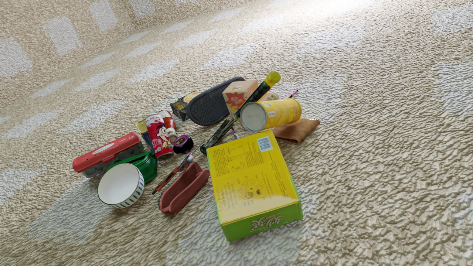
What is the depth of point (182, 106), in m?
1.242
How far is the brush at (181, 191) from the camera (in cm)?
80.6
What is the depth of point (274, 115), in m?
0.809
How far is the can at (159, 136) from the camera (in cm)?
100.7
